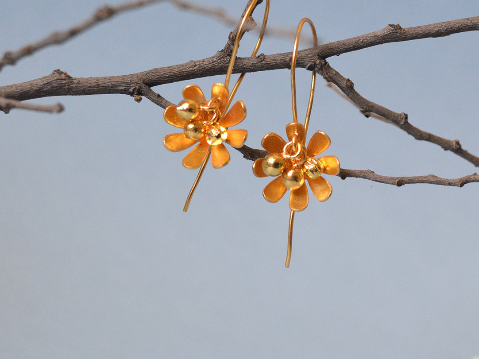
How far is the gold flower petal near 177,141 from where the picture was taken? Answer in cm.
15.1 cm
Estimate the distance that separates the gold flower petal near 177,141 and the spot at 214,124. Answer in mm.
7 mm
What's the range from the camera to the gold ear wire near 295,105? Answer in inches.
6.1 in
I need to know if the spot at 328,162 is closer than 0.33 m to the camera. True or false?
true
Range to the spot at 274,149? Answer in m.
0.154 m
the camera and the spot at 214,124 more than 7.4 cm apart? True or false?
true
